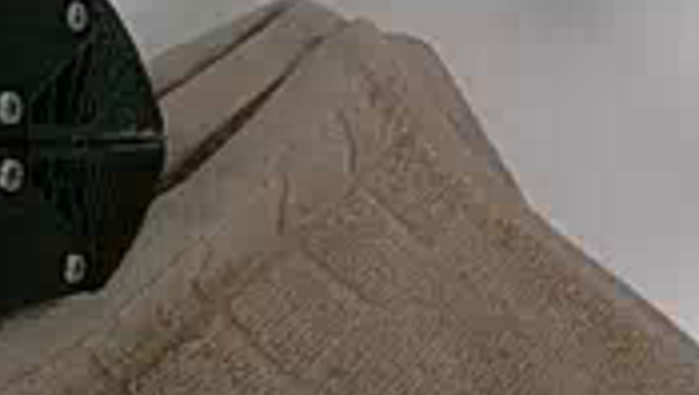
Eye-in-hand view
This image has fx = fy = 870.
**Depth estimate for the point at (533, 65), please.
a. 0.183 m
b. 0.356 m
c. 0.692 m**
b.

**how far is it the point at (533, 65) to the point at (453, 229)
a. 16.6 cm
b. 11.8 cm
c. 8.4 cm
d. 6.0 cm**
b.

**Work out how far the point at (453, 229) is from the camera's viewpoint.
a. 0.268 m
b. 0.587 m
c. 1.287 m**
a.

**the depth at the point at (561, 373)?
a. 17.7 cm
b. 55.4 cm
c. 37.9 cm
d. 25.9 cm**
d.

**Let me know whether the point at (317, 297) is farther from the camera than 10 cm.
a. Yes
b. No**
a.

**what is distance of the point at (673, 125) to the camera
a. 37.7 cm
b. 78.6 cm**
a.

